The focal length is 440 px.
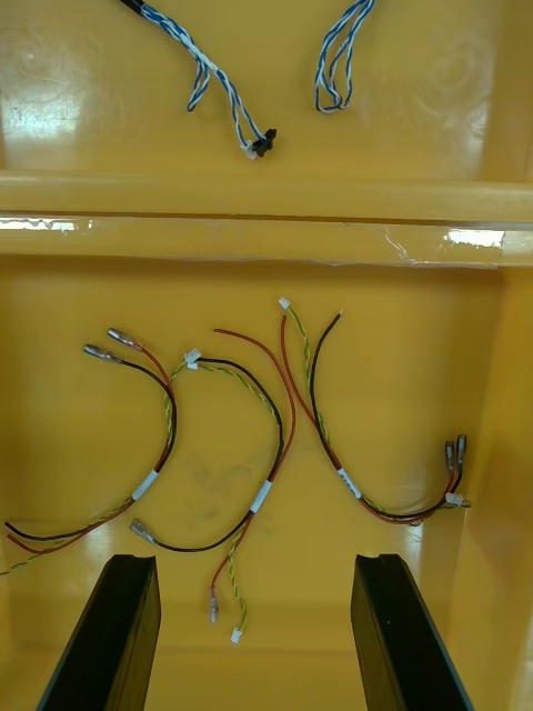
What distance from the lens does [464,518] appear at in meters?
0.279

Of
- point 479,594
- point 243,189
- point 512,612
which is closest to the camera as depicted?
point 243,189

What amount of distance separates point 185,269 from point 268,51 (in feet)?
0.374

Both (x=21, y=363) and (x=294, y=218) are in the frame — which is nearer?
(x=294, y=218)

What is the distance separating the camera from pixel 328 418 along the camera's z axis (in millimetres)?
261

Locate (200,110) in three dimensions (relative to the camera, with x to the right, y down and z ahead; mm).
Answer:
(-28, -123, 219)

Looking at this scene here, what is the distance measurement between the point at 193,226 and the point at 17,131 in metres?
0.126

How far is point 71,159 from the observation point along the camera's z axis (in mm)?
225

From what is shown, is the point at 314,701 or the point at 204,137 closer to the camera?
the point at 204,137

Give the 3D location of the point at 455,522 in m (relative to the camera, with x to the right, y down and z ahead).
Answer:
(0.128, 0.108, 0.280)

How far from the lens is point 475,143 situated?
0.224 metres

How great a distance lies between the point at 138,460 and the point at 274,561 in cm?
11.2

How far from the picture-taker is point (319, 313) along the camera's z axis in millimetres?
246

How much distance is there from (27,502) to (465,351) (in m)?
0.283

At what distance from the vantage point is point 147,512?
27.7 cm

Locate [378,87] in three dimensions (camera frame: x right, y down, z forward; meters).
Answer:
(0.060, -0.134, 0.216)

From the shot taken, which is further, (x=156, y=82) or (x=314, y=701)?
(x=314, y=701)

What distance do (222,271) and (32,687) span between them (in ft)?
0.966

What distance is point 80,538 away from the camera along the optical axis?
281 mm

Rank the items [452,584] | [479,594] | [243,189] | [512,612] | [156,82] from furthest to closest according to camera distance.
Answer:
1. [452,584]
2. [479,594]
3. [512,612]
4. [156,82]
5. [243,189]

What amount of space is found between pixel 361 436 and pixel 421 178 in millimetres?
148

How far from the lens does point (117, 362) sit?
0.249 meters

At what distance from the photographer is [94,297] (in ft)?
0.794
